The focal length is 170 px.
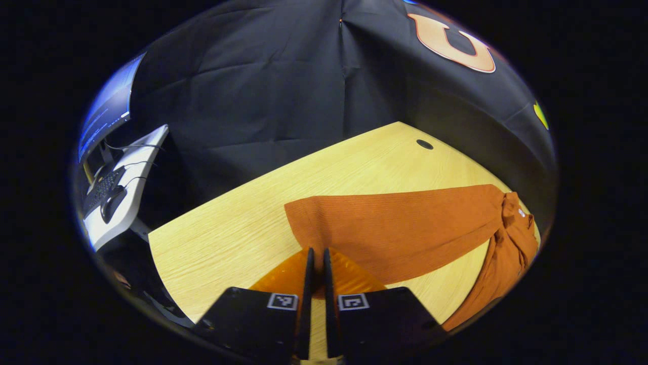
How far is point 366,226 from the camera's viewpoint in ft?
0.591

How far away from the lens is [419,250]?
15.1 centimetres

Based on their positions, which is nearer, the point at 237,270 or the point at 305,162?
the point at 237,270

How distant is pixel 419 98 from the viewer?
1.260ft

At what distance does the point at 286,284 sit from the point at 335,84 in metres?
0.637

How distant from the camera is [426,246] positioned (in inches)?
6.08

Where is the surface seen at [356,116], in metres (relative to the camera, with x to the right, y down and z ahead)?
(0.140, -0.318, 0.585)

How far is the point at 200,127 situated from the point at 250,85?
0.256m

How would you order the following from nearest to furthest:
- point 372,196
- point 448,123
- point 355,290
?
point 355,290, point 372,196, point 448,123

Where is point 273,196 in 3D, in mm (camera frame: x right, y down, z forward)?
(-66, 15, 213)

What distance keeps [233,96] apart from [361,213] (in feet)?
1.870

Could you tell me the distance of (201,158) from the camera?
52.0 cm

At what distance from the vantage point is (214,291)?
105mm

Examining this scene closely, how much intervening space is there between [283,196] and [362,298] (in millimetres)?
175

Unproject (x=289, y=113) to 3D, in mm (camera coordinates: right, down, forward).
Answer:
(-115, -298, 518)

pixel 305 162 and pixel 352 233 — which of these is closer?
pixel 352 233

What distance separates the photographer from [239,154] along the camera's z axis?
0.566 m

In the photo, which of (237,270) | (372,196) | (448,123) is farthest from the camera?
(448,123)

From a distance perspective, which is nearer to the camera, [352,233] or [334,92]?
[352,233]

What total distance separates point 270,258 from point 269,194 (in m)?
0.101

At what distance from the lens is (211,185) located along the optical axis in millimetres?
610

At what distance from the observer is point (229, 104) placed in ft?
1.403

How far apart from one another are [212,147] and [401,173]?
63.3 cm
